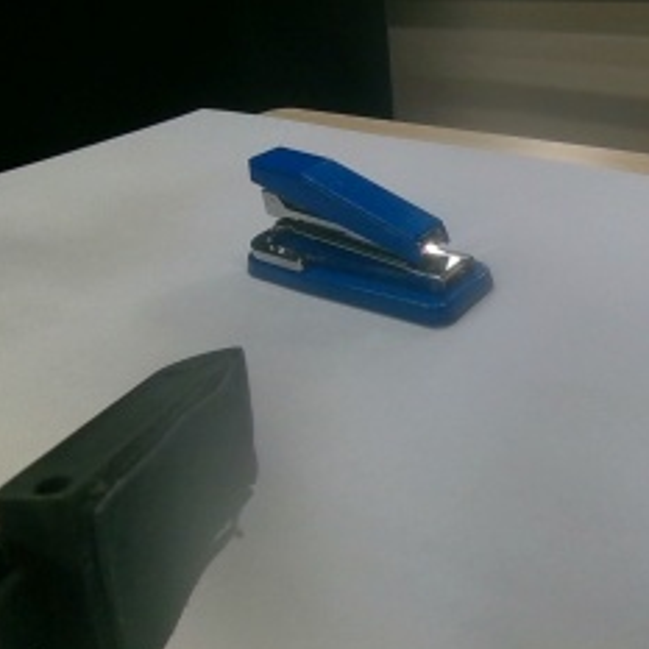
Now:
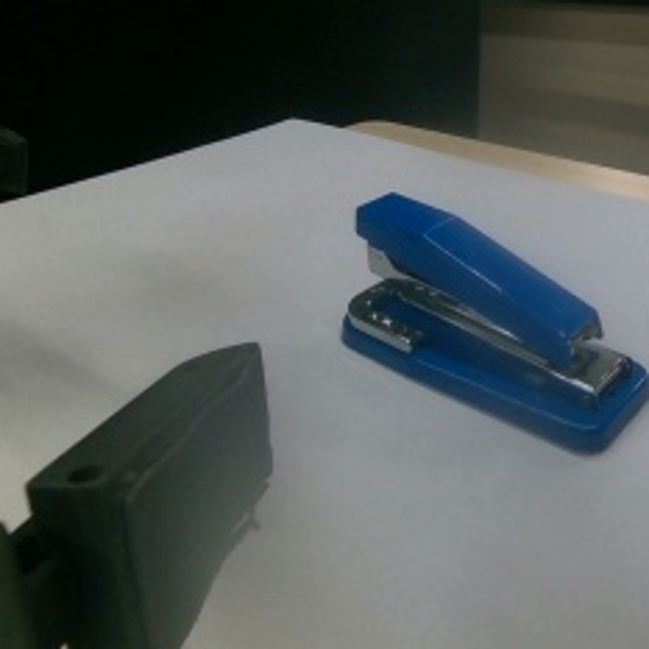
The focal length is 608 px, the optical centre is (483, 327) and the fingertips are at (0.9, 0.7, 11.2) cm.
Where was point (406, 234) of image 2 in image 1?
[290, 176]
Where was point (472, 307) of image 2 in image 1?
[346, 228]
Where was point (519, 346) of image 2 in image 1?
[387, 255]
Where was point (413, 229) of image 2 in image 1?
[296, 172]
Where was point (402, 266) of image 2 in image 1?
[290, 203]
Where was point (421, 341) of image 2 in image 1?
[311, 261]
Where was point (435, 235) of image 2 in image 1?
[314, 175]
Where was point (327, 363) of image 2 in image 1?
[234, 289]
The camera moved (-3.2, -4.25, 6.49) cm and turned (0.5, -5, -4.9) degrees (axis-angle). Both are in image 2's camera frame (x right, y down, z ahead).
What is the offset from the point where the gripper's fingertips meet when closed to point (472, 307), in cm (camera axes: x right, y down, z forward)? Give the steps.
In image 1: (346, 228)
Lens distortion: small
Without the rotation = (346, 228) rotated by (-0.5, 5, 4.9) degrees = (409, 226)
Disparity in y = 226 − 307 = -81 px
Pixels from centre = 226 − 327 = -101 px
Depth = (focal length × move down − pixels from centre × move ahead) ÷ disparity = (608 × (-4.25) − (-101) × 6.49) ÷ (-81) = (-2584 − (-655.49)) ÷ (-81) = -1928.51 ÷ (-81) = 23.8 cm
Right of the camera = (x − centre x) × depth ÷ focal length = (472 − 483) × 23.8 ÷ 608 = -0.4 cm
Down from the camera = (y − centre y) × depth ÷ focal length = (307 − 327) × 23.8 ÷ 608 = -0.8 cm
Offset = (right, down, depth) − fingertips = (-0.4, -0.8, 23.8) − (0.9, 0.7, 11.2) = (-1.3, -1.5, 12.6) cm
Is that point where the fingertips would close? no
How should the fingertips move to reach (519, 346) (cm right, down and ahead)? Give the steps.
In image 1: (387, 255)
Lens distortion: small
Without the rotation = (387, 255) rotated by (-0.5, 5, 4.9) degrees = (447, 255)
Disparity in y = 255 − 346 = -91 px
Pixels from centre = 255 − 327 = -72 px
Depth = (focal length × move down − pixels from centre × move ahead) ÷ disparity = (608 × (-4.25) − (-72) × 6.49) ÷ (-91) = (-2584 − (-467.28)) ÷ (-91) = -2116.72 ÷ (-91) = 23.3 cm
Right of the camera = (x − centre x) × depth ÷ focal length = (519 − 483) × 23.3 ÷ 608 = 1.4 cm
Down from the camera = (y − centre y) × depth ÷ focal length = (346 − 327) × 23.3 ÷ 608 = 0.7 cm
Offset = (right, down, depth) − fingertips = (1.4, 0.7, 23.3) − (0.9, 0.7, 11.2) = (0.5, 0.0, 12.1) cm
Is that point where the fingertips would close? no
